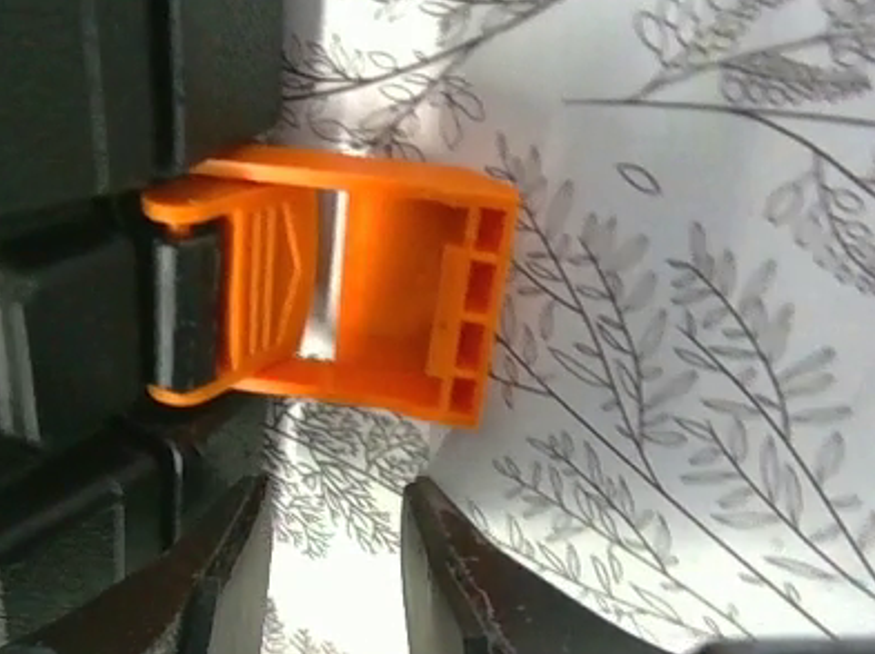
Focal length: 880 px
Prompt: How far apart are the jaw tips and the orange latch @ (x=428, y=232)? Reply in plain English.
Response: Straight-line range from the fingertips to the orange latch @ (x=428, y=232): 49 millimeters.

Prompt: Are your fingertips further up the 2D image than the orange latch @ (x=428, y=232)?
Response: No.

